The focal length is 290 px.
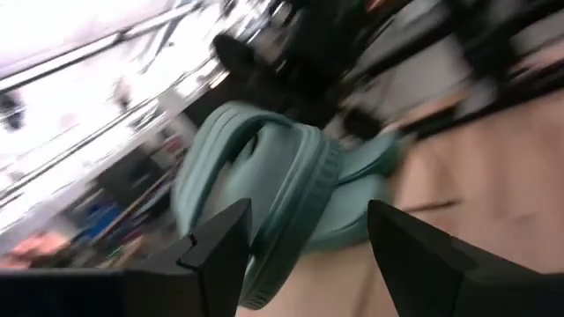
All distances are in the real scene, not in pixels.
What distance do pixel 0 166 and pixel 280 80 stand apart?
166.43 inches

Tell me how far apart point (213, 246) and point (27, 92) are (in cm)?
440.2

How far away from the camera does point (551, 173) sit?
1.287 feet

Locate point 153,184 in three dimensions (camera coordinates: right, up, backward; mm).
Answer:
(-1362, -240, -2967)

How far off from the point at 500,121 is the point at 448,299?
0.62 metres

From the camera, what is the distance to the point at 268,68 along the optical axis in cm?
27.6

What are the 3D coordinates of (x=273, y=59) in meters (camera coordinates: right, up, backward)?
(-0.011, 0.099, -0.277)

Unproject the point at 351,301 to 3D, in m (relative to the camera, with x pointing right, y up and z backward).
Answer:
(0.062, -0.131, -0.265)

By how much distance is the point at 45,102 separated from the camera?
3.33 m

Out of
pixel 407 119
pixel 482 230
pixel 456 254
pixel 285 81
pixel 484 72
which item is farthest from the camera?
pixel 407 119

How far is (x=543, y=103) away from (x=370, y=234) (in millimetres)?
600

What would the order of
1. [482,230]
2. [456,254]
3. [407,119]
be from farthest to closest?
1. [407,119]
2. [482,230]
3. [456,254]

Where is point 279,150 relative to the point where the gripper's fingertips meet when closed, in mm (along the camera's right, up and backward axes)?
(-12, 24, -20)

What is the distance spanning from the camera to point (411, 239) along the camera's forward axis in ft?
0.25

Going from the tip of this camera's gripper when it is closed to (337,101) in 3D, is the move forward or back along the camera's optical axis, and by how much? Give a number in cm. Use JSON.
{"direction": "forward", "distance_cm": 17.5}

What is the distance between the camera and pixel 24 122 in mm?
3242

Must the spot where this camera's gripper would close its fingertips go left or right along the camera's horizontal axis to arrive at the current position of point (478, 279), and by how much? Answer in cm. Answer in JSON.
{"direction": "right", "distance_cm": 2.7}

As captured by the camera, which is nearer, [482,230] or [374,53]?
[482,230]

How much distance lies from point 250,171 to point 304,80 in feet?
0.57

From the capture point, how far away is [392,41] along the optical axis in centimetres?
102.1

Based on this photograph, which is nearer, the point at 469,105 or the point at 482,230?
the point at 482,230

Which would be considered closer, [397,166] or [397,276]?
[397,276]

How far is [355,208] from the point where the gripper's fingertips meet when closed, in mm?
225

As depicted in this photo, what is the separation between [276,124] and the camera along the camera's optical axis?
141 millimetres

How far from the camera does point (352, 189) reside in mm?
358

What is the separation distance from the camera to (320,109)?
0.28 metres
